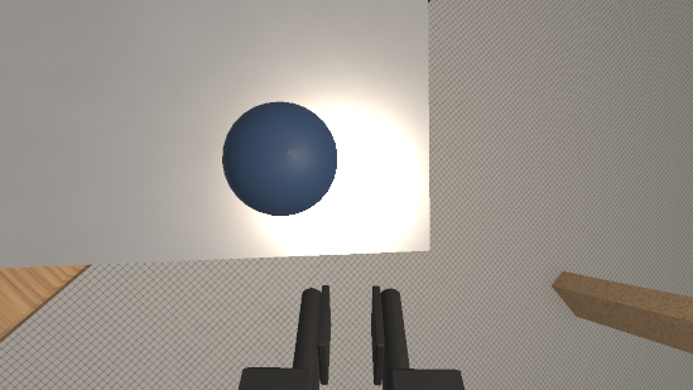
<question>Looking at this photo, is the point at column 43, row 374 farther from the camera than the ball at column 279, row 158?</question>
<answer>yes</answer>
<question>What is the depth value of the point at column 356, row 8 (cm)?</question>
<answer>28.6 cm</answer>
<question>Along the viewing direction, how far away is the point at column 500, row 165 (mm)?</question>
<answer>1141 mm</answer>
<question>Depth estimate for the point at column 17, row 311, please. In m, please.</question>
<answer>0.224 m</answer>
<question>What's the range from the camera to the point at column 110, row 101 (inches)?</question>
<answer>9.3 in</answer>
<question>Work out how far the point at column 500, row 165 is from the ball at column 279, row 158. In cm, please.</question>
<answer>105.4 cm</answer>
